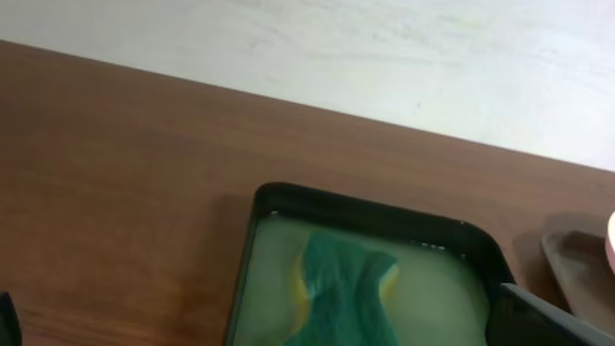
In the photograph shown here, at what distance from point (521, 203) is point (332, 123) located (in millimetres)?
228

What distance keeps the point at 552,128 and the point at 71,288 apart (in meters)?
0.592

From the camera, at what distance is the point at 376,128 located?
0.617 metres

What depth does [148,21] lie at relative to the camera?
575 mm

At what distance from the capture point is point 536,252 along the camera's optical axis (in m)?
0.463

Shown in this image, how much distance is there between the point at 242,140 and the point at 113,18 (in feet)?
0.809

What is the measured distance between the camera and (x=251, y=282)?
333mm

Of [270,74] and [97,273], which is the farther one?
[270,74]

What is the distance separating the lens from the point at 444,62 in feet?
1.960

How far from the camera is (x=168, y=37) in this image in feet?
1.921

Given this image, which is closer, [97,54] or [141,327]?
[141,327]

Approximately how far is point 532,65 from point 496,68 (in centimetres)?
4.0

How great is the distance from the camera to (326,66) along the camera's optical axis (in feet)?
1.980

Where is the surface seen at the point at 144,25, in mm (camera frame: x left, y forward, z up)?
(207, 578, 187)

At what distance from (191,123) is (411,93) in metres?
0.283

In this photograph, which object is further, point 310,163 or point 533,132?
point 533,132

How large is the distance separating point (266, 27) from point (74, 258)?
37.1 cm

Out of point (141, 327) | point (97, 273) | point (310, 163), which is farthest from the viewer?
point (310, 163)

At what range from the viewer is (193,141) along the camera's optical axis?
48.6 cm

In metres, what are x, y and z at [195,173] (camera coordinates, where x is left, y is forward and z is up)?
(0.105, 0.439, -0.001)

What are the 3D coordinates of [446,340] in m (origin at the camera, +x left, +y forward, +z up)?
(-0.092, 0.335, -0.112)

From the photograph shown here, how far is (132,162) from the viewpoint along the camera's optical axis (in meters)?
0.427

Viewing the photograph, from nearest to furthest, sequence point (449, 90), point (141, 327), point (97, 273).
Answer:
point (141, 327), point (97, 273), point (449, 90)
